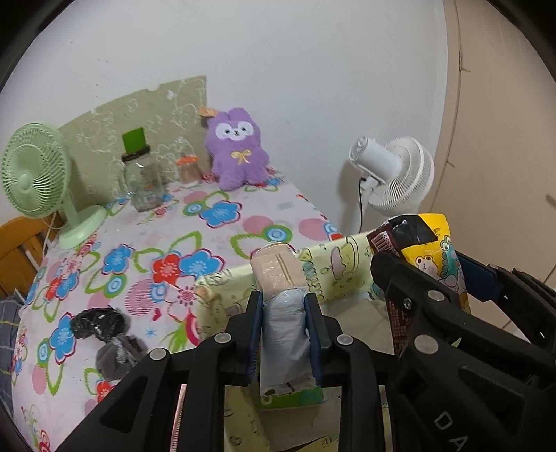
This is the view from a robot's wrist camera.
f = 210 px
Q: Which is the far one, the surface at (408, 168) or the surface at (268, 397)? Answer in a sentence.
A: The farther one is the surface at (408, 168).
Q: Let me know how far beyond the surface at (271, 241) the surface at (462, 224) sits along the viewing direction. In cm, please. A rough figure will do. Answer in a sentence.
A: The surface at (462, 224) is farther by 43 cm.
Q: Find how much deeper the surface at (238, 103) is than the surface at (177, 285) in this image. In cm, please. A rough figure will do. Tell me briefly.
A: Close to 21 cm.
Q: Can you tell how far the surface at (225, 290) is from the camera in cm? A rough figure will do. Answer in a sentence.
A: That's 16 cm.
Q: What's the spatial distance between the surface at (238, 103) and the surface at (177, 285) in cm? A rough figure will do. Answer in a sentence.
A: I get 48 cm.
Q: For the log: distance between the surface at (268, 397) and the surface at (271, 241) in cm? A rough figure will do. Tell me briefly.
A: Estimated: 23 cm.
